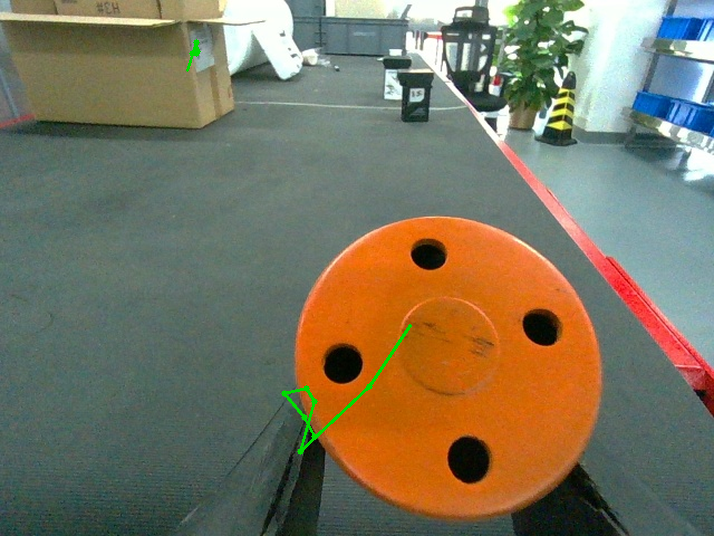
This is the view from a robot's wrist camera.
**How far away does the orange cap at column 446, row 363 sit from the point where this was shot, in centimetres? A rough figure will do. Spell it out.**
Seven centimetres

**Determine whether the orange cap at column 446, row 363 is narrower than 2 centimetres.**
Nope

